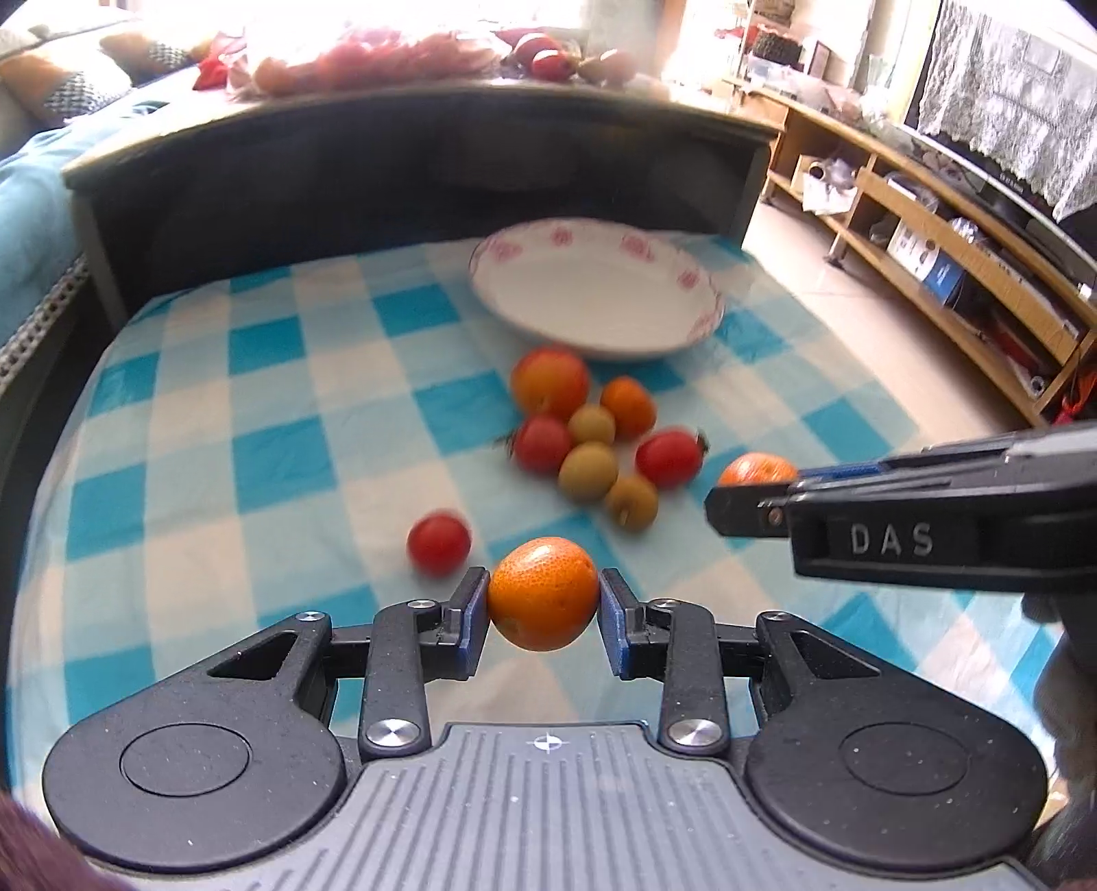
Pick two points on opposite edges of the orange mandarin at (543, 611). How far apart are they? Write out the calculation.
Real size ≈ 3.2 cm
Endpoints: (543, 537), (543, 652)
Apparent size = 652 - 537 = 115 px
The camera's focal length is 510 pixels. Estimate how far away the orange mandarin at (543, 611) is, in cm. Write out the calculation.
Distance = focal length * real size / apparent size = 510 * 3.2 / 115 = 14.2 cm
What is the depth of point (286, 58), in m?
0.247
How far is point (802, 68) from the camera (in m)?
1.228
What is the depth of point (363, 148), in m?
0.315
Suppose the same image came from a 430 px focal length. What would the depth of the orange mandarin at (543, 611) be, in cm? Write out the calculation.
Distance = focal length * real size / apparent size = 430 * 3.2 / 115 = 12.0 cm
